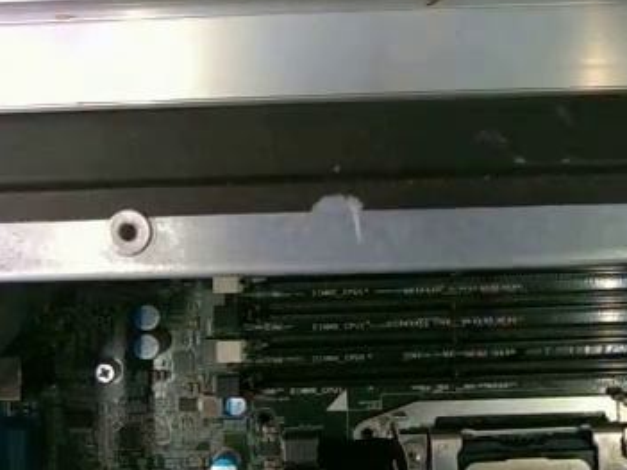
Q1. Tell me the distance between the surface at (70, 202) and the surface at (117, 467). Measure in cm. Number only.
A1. 17

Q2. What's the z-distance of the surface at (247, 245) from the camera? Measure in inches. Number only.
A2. 3

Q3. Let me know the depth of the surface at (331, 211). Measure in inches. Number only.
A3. 3

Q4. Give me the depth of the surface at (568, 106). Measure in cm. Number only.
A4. 8

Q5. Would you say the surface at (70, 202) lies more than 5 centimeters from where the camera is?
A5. Yes.

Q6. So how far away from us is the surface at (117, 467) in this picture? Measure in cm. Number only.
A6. 22

